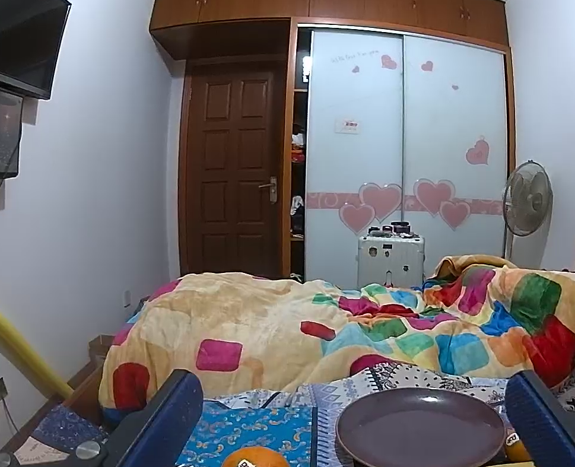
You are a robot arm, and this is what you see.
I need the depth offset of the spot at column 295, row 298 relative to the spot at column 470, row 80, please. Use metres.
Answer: approximately -1.05 m
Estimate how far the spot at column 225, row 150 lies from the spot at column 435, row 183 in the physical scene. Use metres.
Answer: approximately 1.60 m
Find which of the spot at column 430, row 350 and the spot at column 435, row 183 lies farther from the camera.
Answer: the spot at column 435, row 183
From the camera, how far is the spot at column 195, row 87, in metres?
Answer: approximately 2.80 m
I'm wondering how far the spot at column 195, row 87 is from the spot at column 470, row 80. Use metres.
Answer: approximately 2.10 m
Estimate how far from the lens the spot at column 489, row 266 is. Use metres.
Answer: approximately 1.09 m
